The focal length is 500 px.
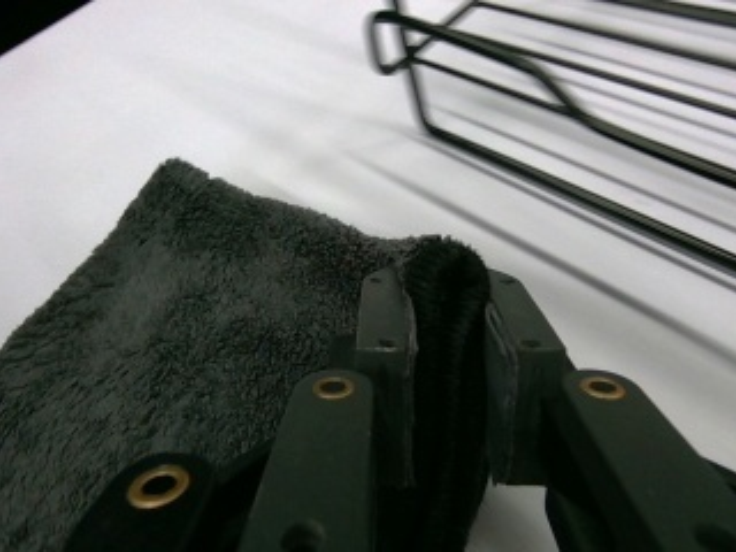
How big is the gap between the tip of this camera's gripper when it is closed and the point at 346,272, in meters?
0.03

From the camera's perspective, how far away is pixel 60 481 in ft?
0.42

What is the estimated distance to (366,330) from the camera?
0.281 ft

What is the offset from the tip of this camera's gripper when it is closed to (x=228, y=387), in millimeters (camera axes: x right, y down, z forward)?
(-50, 20, 18)

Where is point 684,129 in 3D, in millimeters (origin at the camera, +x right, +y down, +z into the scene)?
(106, -49, 161)

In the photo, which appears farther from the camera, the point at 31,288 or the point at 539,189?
the point at 31,288

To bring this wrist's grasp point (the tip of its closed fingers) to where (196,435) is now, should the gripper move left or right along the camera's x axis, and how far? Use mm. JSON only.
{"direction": "left", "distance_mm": 57}

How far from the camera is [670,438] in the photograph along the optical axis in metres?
0.06

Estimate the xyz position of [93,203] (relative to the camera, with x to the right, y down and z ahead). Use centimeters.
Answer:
(-11.8, -3.1, 22.0)

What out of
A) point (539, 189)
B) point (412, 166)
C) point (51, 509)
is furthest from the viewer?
point (412, 166)

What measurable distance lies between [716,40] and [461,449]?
0.19 meters

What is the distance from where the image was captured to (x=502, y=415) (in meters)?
0.08

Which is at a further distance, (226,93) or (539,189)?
(226,93)

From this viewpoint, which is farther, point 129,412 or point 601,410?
point 129,412

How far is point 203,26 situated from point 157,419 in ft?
0.79

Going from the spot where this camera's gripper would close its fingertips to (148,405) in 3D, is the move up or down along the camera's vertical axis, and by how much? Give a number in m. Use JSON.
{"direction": "down", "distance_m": 0.026}

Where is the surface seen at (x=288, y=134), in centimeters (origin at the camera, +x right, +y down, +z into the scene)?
(-3.3, -6.0, 21.3)

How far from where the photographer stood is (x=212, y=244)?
17.1 cm

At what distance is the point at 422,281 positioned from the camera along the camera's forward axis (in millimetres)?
97

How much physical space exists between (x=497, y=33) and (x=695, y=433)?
17.9 centimetres

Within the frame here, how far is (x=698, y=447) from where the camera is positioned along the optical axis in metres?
0.11

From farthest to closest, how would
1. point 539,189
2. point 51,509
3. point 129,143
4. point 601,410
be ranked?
point 129,143, point 539,189, point 51,509, point 601,410

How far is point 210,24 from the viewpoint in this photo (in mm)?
289

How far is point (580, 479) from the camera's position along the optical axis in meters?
0.06

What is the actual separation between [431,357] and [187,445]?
70 mm

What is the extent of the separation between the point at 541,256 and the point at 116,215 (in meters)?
0.17

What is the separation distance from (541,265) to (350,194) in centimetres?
7.4
